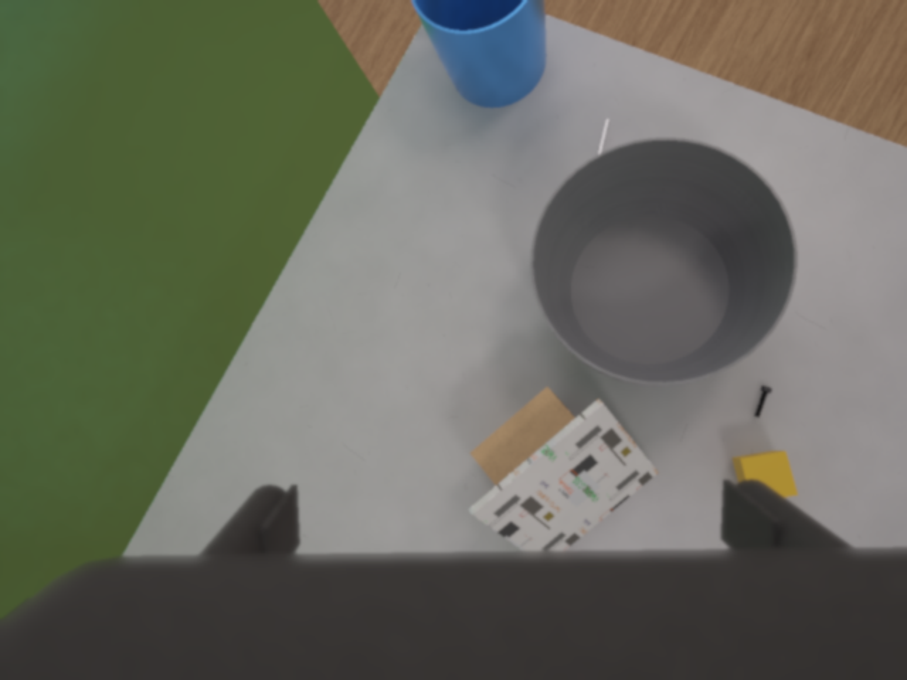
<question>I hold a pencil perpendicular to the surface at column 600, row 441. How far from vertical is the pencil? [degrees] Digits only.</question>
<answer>55</answer>
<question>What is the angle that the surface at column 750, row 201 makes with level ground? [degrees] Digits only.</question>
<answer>82</answer>
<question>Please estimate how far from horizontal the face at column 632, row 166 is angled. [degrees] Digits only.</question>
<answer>82</answer>
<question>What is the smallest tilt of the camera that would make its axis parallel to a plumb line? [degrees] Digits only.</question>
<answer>15</answer>
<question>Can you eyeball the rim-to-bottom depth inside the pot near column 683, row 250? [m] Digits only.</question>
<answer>0.083</answer>
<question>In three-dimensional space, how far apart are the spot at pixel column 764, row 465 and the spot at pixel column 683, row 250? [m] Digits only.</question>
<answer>0.160</answer>
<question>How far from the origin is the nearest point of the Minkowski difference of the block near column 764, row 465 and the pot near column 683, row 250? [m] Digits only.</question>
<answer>0.060</answer>
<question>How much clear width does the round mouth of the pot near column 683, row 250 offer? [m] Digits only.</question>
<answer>0.151</answer>
